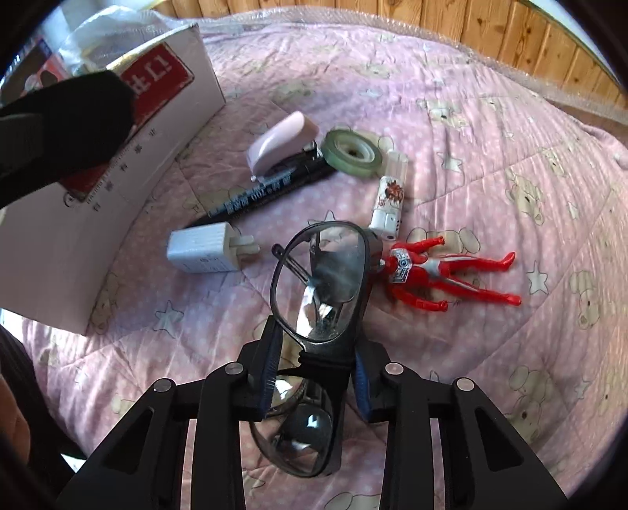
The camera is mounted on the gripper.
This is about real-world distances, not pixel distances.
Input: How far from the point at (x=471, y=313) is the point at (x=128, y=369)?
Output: approx. 249 mm
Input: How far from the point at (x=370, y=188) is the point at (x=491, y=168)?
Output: approx. 134 mm
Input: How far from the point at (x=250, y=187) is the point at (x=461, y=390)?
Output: approx. 186 mm
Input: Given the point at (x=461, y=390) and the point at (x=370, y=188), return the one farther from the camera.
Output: the point at (x=370, y=188)
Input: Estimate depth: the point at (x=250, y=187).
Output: approx. 182 mm
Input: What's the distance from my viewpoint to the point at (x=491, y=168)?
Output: approx. 172 mm
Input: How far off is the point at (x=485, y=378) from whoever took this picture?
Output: approx. 110 mm
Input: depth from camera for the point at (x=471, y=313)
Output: approx. 128 mm
